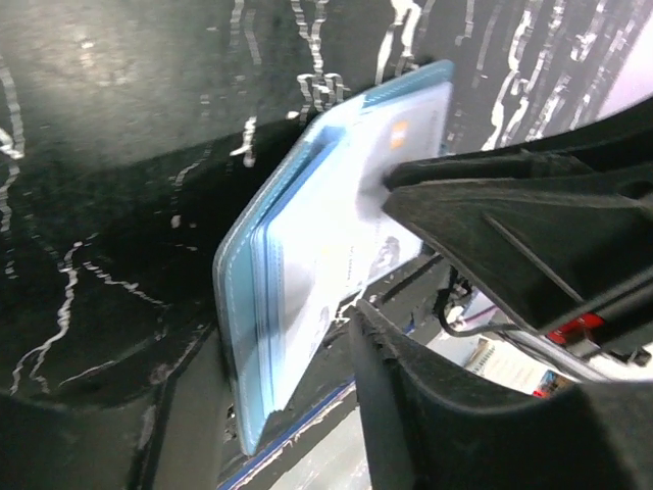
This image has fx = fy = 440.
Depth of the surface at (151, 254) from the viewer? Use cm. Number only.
12.4
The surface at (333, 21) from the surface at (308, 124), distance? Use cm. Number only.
3.2
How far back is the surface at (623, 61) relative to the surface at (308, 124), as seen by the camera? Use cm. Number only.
39.7
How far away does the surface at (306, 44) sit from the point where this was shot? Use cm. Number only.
13.2
